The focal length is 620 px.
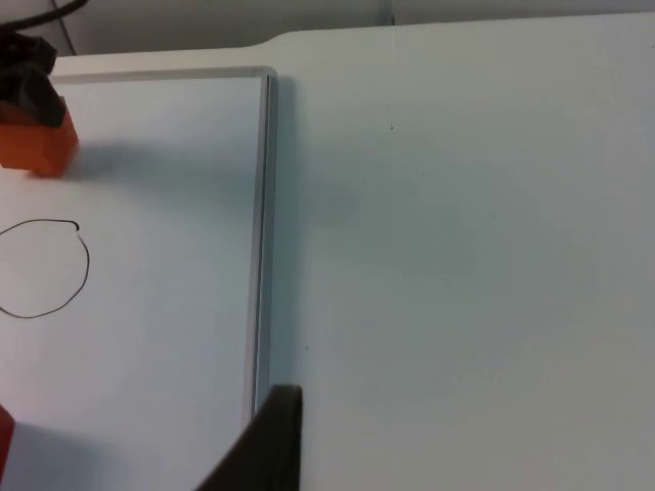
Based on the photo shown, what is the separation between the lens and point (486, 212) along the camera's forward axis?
524mm

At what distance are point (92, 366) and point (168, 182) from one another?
19.0 centimetres

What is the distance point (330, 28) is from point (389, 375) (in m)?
0.508

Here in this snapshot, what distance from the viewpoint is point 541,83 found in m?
0.641

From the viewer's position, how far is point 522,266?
48.4 cm

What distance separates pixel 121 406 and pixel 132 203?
0.646 feet

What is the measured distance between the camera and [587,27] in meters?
0.706

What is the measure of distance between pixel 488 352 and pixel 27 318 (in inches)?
13.26

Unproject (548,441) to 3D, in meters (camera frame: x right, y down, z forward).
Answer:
(0.138, 0.111, 0.392)

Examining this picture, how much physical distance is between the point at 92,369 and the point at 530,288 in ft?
1.055

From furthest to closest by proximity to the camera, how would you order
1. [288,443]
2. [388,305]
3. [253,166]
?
[253,166]
[388,305]
[288,443]

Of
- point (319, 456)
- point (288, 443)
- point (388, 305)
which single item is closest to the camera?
point (288, 443)

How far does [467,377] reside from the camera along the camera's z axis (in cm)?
42.4

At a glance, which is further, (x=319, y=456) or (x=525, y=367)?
(x=525, y=367)

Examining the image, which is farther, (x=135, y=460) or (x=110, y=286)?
(x=110, y=286)

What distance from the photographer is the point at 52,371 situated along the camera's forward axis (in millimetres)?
437

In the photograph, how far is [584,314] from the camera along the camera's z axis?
1.486ft

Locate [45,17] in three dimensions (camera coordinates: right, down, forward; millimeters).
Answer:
(-310, -271, 694)

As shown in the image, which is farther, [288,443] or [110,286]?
[110,286]

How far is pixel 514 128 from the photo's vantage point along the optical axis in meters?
0.595

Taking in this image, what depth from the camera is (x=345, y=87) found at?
653 millimetres

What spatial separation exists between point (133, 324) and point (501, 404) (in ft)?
0.871

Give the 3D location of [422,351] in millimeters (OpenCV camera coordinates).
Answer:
(67, 62, 438)
